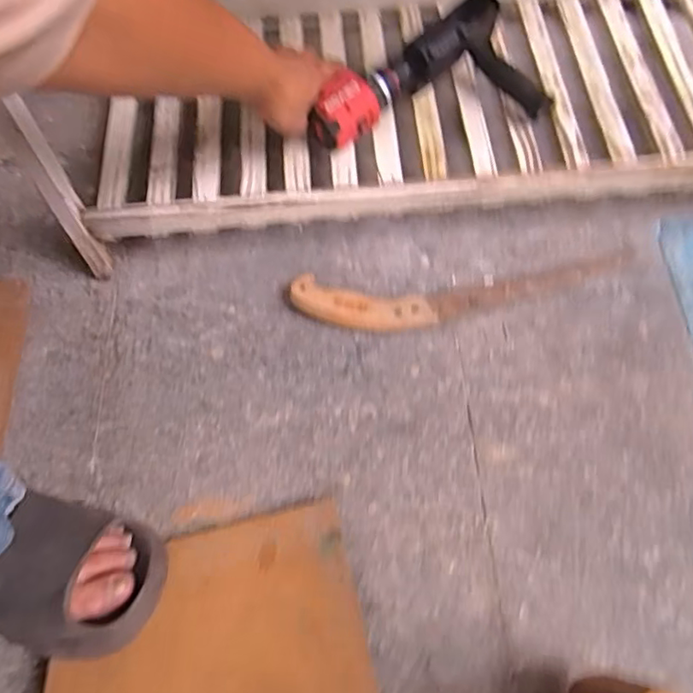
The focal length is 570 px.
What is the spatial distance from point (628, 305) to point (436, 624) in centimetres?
40.5

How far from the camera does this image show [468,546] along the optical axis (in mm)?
559

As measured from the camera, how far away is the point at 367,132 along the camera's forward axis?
68.6 cm

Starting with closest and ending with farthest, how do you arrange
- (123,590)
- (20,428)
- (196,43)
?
(196,43), (123,590), (20,428)

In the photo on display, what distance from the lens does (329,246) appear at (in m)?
0.714

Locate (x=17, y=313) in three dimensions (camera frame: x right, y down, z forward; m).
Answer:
(-0.394, -0.040, 0.689)

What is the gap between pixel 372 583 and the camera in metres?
0.552

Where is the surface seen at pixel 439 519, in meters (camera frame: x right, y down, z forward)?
(0.092, 0.172, 0.571)

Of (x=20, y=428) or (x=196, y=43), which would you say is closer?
(x=196, y=43)

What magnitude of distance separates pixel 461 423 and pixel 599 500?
154 mm

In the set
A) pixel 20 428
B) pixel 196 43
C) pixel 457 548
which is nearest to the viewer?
pixel 196 43

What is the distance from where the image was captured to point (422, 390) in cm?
62.6

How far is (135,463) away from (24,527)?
0.123 meters

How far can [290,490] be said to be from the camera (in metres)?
0.590

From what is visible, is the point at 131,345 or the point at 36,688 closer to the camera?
the point at 36,688

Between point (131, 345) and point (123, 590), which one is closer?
point (123, 590)

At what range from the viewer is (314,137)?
0.716m

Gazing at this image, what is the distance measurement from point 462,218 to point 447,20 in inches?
9.79

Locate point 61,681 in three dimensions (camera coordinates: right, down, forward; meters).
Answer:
(-0.232, 0.273, 0.473)

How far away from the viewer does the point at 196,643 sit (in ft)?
1.574

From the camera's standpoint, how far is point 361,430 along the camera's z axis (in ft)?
2.007

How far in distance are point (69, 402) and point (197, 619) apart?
0.291m

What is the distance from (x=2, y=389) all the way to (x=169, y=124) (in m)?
0.369
